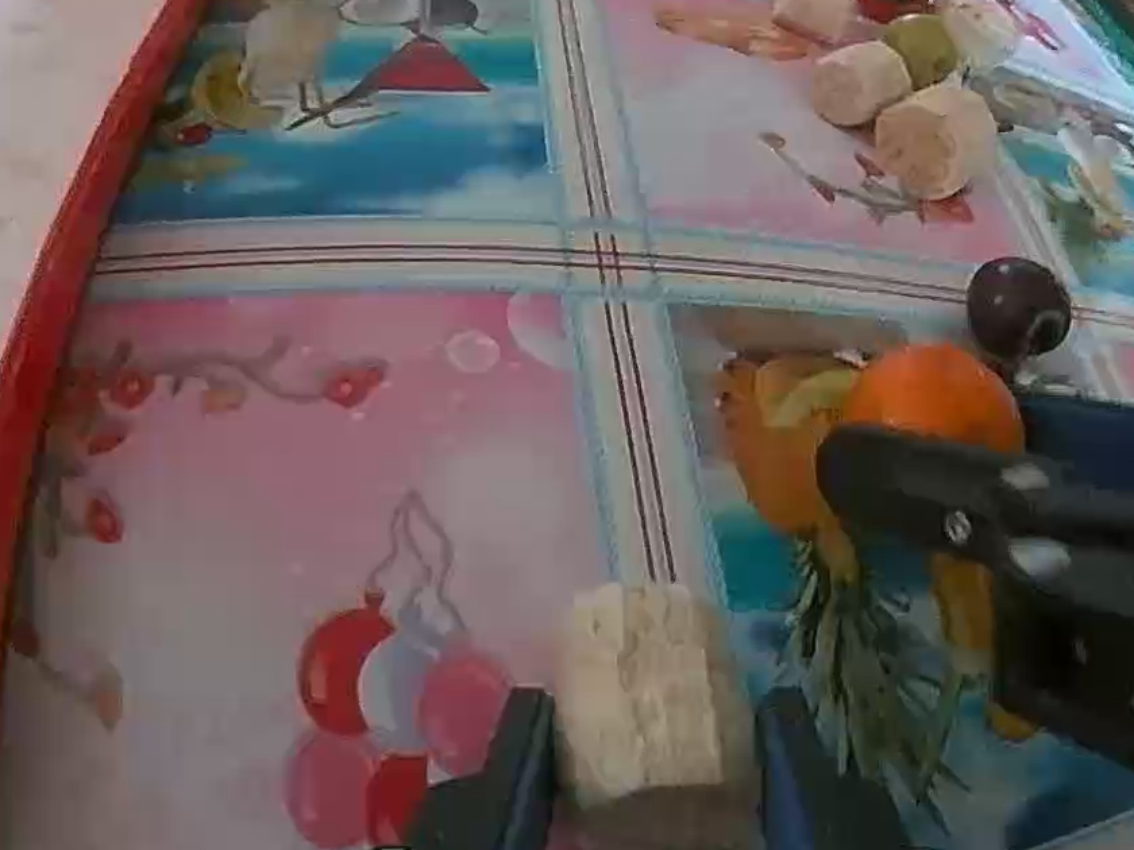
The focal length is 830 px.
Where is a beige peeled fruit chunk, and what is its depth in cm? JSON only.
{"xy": [659, 772], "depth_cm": 10.5}
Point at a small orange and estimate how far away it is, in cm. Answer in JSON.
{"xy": [929, 389], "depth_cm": 14.5}
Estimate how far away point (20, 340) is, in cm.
9.9
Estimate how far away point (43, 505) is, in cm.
11.6
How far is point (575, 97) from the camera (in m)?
0.198
